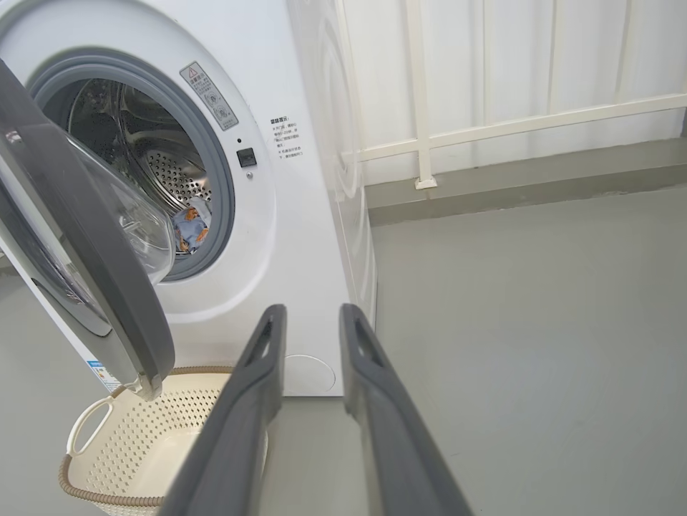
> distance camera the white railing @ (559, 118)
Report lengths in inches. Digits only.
44.4
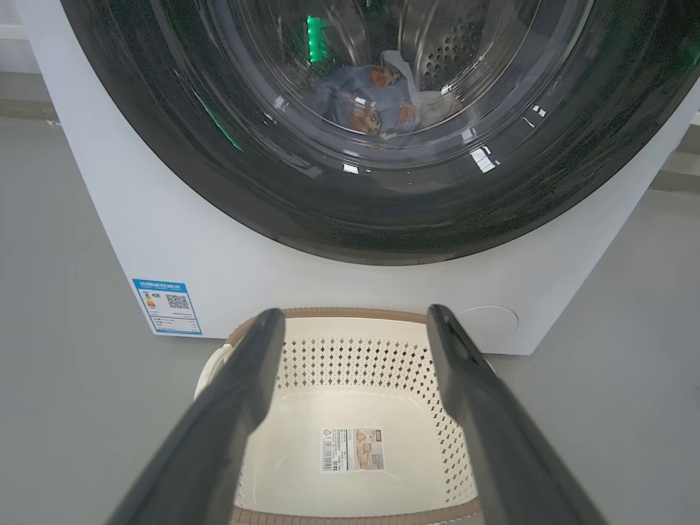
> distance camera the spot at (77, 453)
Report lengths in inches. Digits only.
16.4
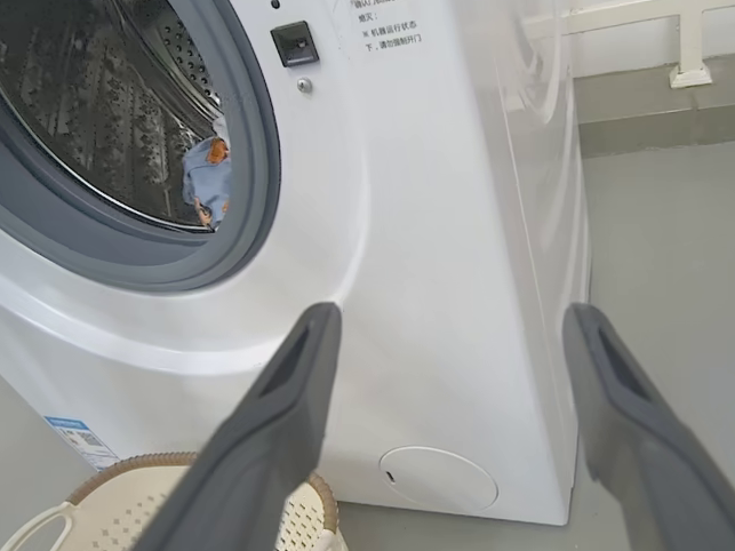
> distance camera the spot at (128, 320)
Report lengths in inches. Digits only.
20.4
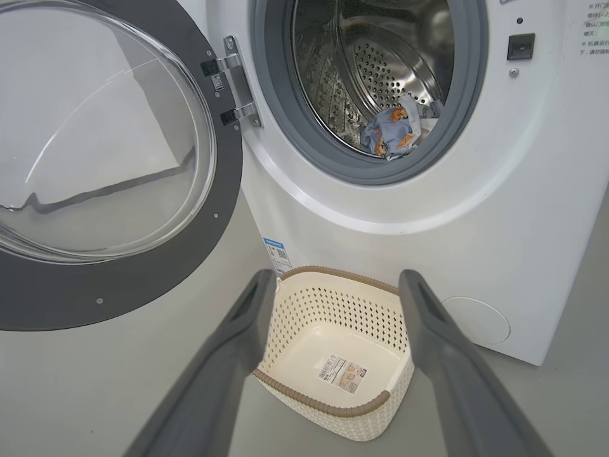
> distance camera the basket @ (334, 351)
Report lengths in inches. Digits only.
22.6
